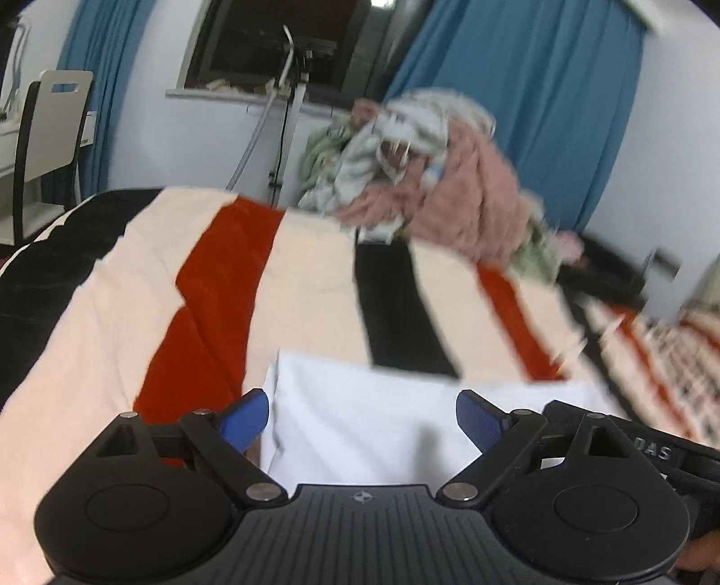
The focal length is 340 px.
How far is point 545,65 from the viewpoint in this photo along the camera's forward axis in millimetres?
1145

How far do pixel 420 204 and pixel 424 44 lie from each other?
0.833 m

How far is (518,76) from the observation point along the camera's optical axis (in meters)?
1.195

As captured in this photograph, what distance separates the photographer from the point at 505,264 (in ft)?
3.700

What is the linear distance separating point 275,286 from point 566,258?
1.267 meters

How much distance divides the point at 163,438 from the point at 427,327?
29.4 centimetres

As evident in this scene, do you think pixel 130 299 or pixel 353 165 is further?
pixel 353 165

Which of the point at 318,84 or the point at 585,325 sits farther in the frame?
the point at 318,84

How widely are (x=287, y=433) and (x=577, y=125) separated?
2.016 meters

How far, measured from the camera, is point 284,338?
0.848 ft

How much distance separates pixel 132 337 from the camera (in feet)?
0.634

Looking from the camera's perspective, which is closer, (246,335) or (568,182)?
(246,335)

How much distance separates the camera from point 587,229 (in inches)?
66.58

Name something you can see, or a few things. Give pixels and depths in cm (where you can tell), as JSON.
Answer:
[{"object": "metal stand", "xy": [293, 120], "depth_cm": 102.2}, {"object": "striped bedspread", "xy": [311, 288], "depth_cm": 32.6}, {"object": "white garment", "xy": [360, 414]}, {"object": "chair", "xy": [50, 135]}]

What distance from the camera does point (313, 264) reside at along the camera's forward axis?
36.7 centimetres

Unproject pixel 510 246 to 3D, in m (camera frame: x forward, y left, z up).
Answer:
(1.101, -0.530, 0.243)

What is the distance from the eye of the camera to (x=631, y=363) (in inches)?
18.42

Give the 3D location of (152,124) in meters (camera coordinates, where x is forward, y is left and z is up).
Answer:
(1.139, 0.972, 0.881)
